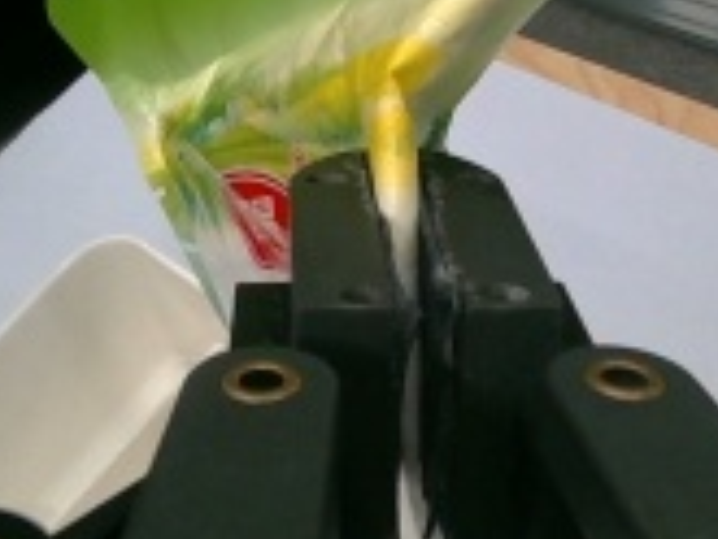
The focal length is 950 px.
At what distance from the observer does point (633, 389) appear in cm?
7.2

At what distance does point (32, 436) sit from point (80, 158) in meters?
0.21

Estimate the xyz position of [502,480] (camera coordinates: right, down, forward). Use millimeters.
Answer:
(12, 18, 83)

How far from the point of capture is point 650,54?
144.1 centimetres

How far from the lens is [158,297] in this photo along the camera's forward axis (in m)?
0.41

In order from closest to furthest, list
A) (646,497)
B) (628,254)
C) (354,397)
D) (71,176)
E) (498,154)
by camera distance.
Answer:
(646,497) < (354,397) < (628,254) < (498,154) < (71,176)

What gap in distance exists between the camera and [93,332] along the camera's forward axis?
0.41 metres

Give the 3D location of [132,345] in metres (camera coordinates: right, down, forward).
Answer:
(-0.102, 0.034, 0.428)

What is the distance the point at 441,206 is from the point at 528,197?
0.39 metres

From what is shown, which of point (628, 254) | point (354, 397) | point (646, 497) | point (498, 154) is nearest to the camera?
point (646, 497)

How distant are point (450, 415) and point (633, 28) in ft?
4.95

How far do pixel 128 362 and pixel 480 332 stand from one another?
0.37 meters

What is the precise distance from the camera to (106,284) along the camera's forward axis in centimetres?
40.8

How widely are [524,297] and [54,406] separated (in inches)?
14.54

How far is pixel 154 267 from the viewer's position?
399mm

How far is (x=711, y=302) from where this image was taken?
0.41 metres

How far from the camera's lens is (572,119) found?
49.2 cm

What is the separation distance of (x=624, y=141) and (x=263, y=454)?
0.44 meters

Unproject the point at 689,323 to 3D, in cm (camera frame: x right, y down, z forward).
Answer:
(14.2, 2.3, 41.3)

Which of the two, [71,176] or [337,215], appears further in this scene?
[71,176]

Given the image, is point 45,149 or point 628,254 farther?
point 45,149

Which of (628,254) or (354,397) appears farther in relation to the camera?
(628,254)

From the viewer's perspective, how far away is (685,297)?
16.52 inches
